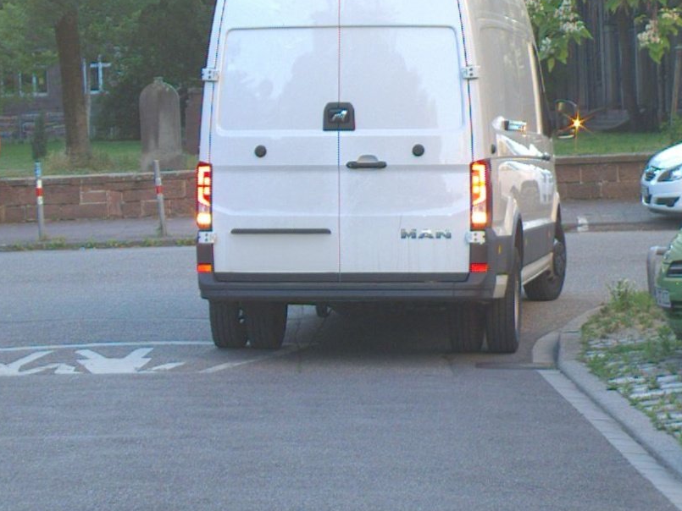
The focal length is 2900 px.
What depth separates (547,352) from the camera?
19931 millimetres

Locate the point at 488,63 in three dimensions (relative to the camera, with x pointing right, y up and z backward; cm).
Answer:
(92, 119, -1812)

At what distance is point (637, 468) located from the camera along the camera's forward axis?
13555mm

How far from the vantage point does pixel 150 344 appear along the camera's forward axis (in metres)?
20.2

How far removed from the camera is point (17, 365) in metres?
18.9

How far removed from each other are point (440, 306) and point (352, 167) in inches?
40.5

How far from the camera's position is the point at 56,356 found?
19645mm

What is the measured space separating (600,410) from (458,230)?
7.48 ft

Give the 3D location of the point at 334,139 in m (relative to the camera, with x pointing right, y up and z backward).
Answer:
(-0.04, 0.72, -18.20)

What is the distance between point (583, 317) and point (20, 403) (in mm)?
7360

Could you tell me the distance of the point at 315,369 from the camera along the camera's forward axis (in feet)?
61.4

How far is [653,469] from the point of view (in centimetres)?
1352

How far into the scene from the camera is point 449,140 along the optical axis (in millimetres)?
18112

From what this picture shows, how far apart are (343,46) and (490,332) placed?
2.20 meters

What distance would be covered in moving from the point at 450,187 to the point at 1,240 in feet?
62.9

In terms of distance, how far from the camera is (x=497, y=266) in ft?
59.4

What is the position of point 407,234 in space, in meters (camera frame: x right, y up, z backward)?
(0.41, 0.13, -18.15)

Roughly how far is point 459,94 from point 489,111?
211 mm
